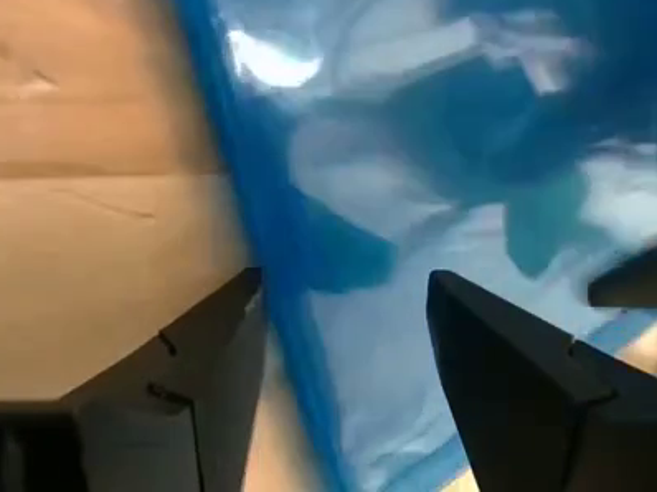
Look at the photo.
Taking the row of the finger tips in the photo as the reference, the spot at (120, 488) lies below it.
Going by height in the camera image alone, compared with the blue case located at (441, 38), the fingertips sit lower.
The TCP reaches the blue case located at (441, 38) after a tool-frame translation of 3 cm to the right, 5 cm up and 4 cm forward.
